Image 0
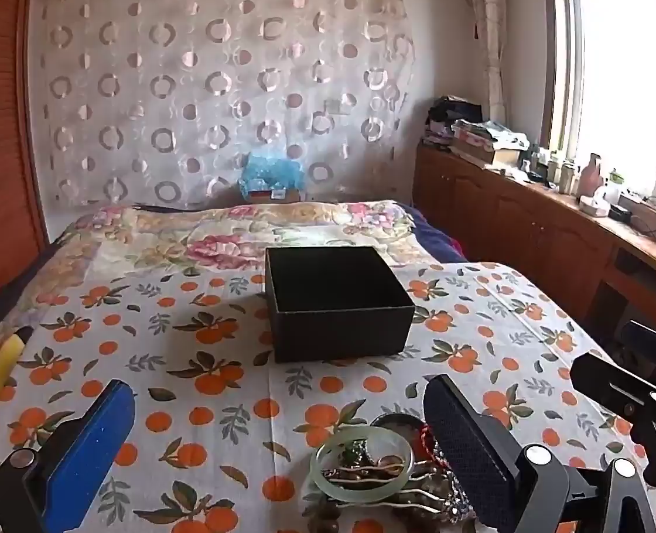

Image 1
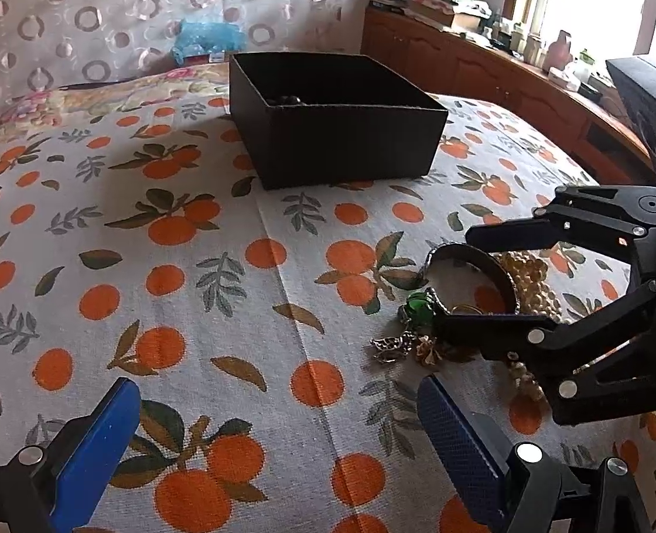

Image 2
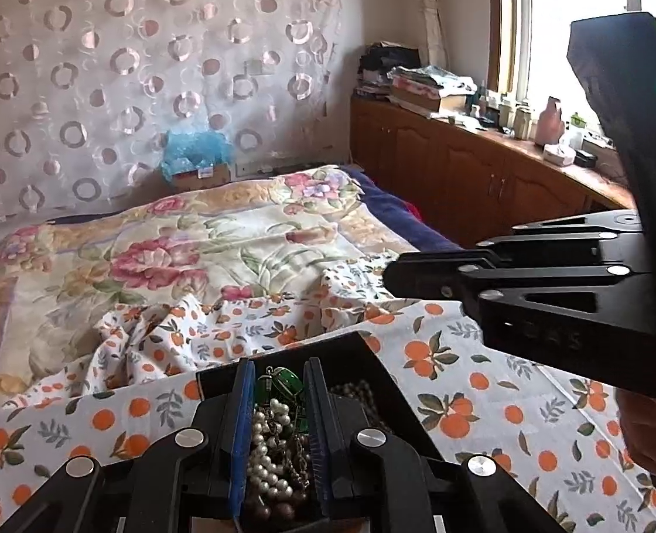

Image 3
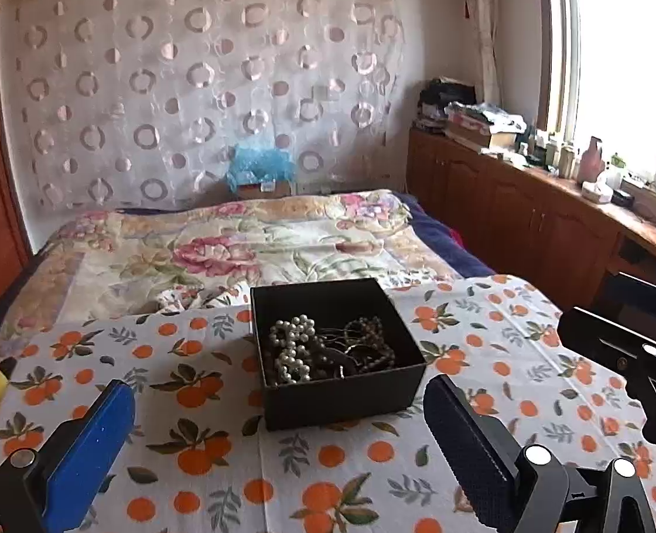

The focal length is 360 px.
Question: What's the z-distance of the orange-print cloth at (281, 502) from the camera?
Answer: 0.21 meters

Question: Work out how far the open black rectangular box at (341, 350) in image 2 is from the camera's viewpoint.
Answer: 0.27 meters

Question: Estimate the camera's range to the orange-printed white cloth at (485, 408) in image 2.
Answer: 0.28 meters

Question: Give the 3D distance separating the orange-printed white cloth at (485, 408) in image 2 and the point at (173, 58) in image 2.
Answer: 1.91 meters

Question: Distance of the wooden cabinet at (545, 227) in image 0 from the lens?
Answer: 1.37 meters

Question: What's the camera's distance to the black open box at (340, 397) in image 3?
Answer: 0.26 meters

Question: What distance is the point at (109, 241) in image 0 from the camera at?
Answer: 1.08 meters

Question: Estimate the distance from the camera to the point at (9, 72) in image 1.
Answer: 1.12 meters

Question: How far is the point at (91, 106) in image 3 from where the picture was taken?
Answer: 1.51 meters

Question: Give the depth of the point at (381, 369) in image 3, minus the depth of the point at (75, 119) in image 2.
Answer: -1.06 meters

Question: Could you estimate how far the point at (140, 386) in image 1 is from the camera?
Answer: 0.12 meters

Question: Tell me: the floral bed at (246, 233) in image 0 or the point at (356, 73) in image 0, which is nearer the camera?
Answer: The floral bed at (246, 233) in image 0

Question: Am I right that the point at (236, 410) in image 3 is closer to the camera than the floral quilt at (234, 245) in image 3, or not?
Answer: Yes

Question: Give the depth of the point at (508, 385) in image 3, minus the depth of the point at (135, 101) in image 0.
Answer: -1.35 meters

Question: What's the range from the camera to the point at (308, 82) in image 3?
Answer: 1.87 meters

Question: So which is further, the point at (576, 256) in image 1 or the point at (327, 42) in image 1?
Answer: The point at (327, 42) in image 1

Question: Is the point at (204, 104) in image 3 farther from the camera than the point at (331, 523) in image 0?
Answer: Yes

